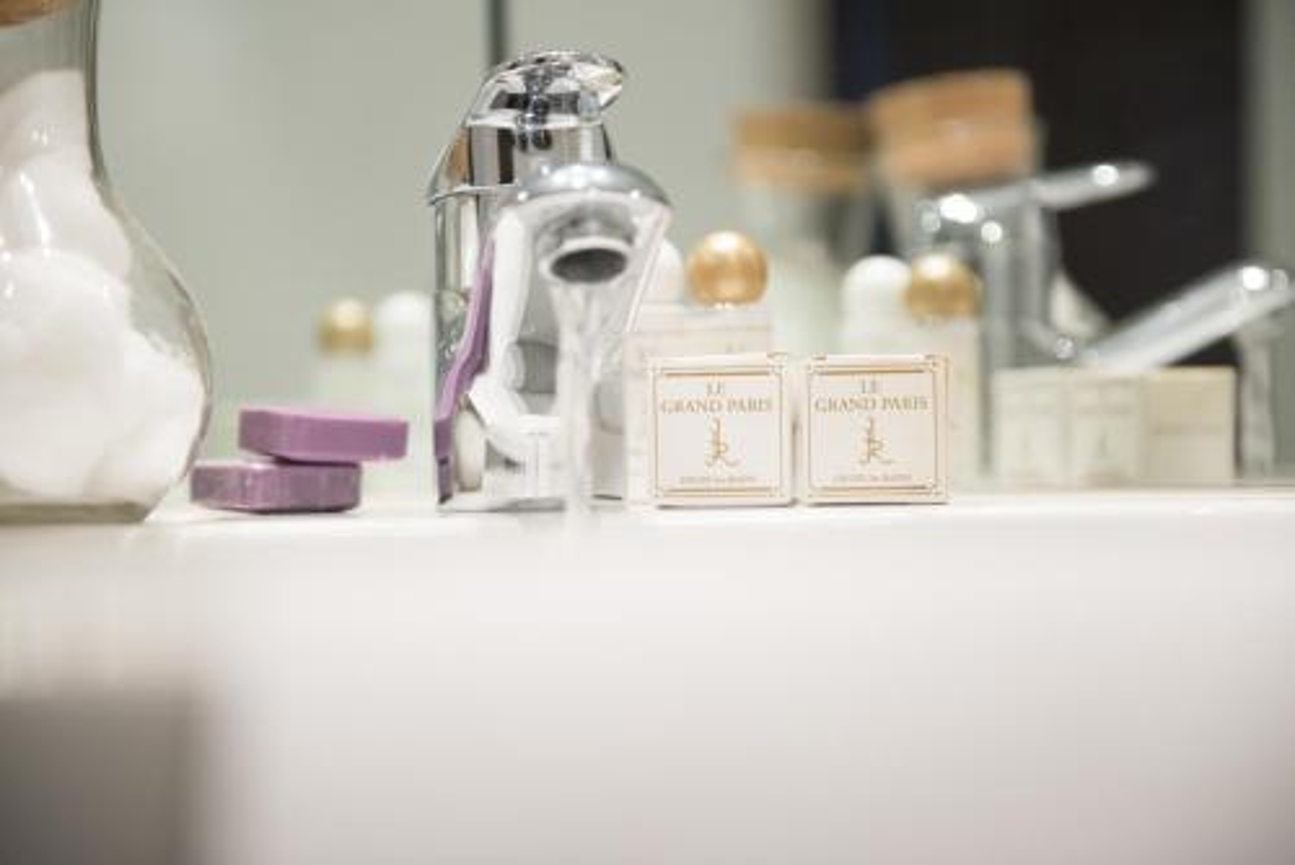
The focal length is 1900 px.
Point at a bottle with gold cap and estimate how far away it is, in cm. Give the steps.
Pixel: (692, 325)
Edge pixels: (628, 490), (744, 236)
Apparent span = sqrt((744 - 628)**2 + (490 - 236)**2) = 279 px
True span ~ 8.7 cm
Distance from the camera = focal length * true span / apparent span = 1900 * 8.7 / 279 = 59.2 cm
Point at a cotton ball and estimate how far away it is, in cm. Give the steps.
Pixel: (151, 426)
Edge pixels: (130, 501), (169, 353)
Apparent span = sqrt((169 - 130)**2 + (501 - 353)**2) = 153 px
True span ~ 4.1 cm
Distance from the camera = focal length * true span / apparent span = 1900 * 4.1 / 153 = 50.9 cm
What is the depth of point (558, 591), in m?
0.47
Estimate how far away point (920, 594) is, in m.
0.48
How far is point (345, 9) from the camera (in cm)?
75.3
